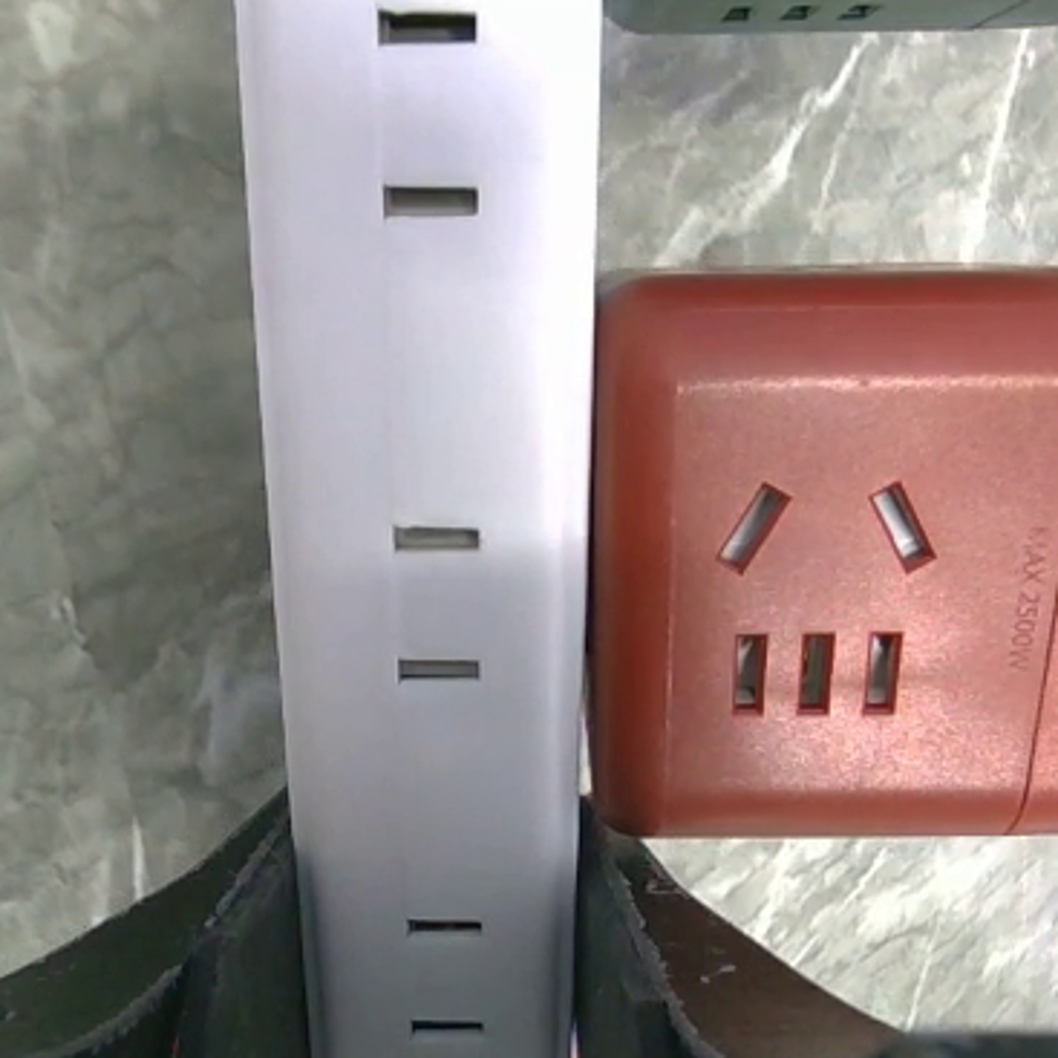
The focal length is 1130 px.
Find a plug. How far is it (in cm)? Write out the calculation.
Pixel: (900, 503)
Opposite edges: (915, 272), (915, 831)
Size in pixels = 831 − 272 = 559 px
Physical size ≈ 5.4 cm
Distance = focal length × physical size ÷ size in pixels = 1130 × 5.4 ÷ 559 = 10.9 cm
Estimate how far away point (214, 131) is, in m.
0.150
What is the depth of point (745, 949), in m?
0.092
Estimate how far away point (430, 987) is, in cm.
12.0
